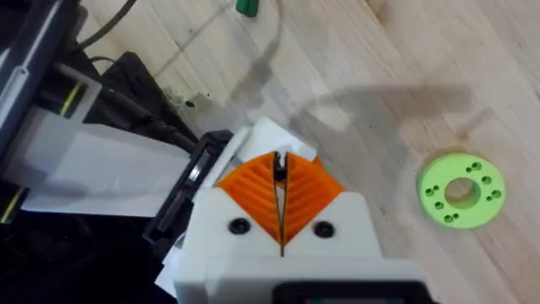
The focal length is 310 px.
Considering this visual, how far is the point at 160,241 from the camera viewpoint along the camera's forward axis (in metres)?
0.25

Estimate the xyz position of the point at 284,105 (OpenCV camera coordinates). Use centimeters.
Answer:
(1.5, -5.6, 40.7)

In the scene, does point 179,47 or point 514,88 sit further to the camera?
point 179,47

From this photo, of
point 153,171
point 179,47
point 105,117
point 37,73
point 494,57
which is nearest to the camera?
point 37,73

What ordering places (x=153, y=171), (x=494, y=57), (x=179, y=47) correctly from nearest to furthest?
(x=153, y=171) < (x=494, y=57) < (x=179, y=47)

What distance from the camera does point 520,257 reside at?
37.1 cm

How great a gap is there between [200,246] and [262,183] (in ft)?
0.17

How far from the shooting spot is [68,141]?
16.6 centimetres

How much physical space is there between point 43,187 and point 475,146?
1.356ft

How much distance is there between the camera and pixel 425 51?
0.36 metres

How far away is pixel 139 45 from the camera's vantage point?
44.2 cm

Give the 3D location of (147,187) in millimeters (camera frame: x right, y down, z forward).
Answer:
(-89, 28, 218)

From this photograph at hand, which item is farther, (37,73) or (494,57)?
(494,57)

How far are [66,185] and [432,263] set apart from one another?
1.347ft

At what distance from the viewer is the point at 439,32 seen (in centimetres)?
35.4

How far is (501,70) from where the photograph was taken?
346 millimetres

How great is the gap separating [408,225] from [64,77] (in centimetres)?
39.2

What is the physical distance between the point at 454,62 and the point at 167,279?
376 mm

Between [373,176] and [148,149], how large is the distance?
286mm

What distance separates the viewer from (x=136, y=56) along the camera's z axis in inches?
17.47

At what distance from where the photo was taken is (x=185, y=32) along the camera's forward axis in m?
0.42

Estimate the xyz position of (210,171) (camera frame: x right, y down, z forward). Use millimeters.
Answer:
(-47, 18, 233)
